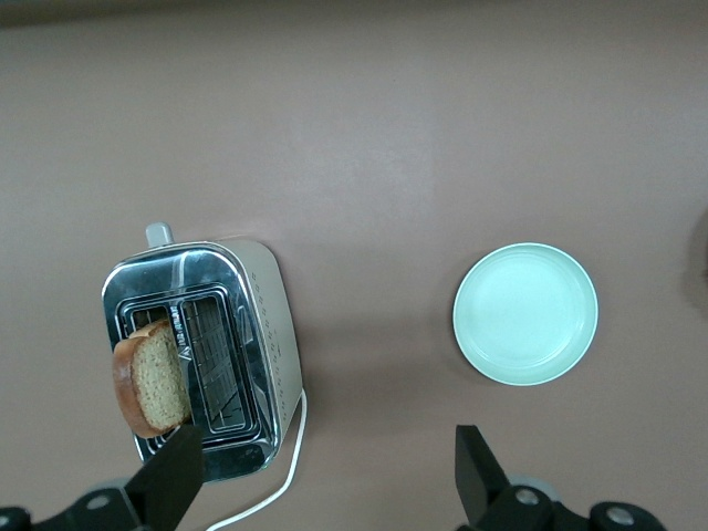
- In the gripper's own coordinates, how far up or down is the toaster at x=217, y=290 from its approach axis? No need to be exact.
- 19mm up
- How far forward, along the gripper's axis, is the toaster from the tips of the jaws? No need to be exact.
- Around 263mm
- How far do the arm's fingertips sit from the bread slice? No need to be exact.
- Around 310mm
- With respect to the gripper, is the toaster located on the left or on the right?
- Left
